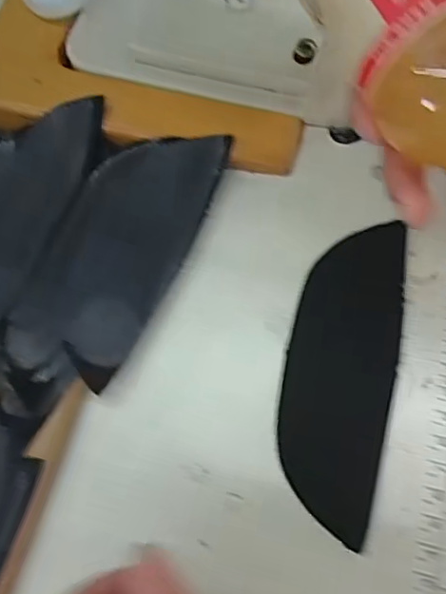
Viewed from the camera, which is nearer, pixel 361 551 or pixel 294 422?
pixel 361 551

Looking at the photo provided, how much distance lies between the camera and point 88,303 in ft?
0.888

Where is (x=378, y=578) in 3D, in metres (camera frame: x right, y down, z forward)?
(0.057, 0.103, 0.220)

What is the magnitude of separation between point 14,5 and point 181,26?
9.8cm

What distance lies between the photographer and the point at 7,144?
1.024ft

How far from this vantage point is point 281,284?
268 millimetres

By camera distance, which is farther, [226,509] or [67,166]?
[67,166]

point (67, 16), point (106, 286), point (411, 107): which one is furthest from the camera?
point (67, 16)

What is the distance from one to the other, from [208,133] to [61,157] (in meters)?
0.076

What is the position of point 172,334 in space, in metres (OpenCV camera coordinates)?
(-0.022, 0.016, 0.264)

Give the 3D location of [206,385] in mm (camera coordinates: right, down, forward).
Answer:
(-7, 38, 256)

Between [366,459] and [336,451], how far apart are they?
1.2 centimetres

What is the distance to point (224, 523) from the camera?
23.8 cm

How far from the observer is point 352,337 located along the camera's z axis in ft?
0.831

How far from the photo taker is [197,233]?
11.02 inches

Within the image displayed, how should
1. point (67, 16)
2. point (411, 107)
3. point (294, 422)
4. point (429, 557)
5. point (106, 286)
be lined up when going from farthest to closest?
point (67, 16) > point (106, 286) > point (294, 422) > point (429, 557) > point (411, 107)

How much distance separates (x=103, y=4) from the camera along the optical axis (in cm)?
32.0

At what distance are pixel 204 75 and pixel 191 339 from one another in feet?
0.471

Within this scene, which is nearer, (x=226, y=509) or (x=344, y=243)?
(x=226, y=509)

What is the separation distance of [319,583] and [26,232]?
0.202 meters

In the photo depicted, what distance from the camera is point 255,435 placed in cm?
24.7

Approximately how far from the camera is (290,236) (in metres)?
0.276

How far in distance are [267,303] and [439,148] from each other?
0.108 m
